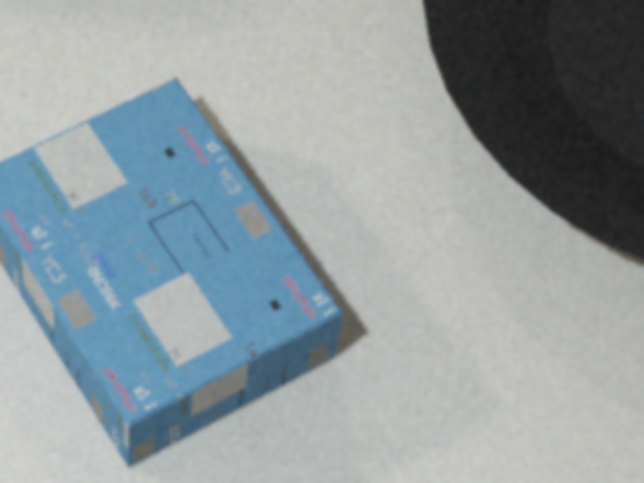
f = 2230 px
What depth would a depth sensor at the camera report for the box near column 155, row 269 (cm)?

Around 58.7 centimeters.

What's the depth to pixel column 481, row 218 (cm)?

Maybe 63.5 centimeters.

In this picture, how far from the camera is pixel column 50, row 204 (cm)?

Around 59.5 centimeters.

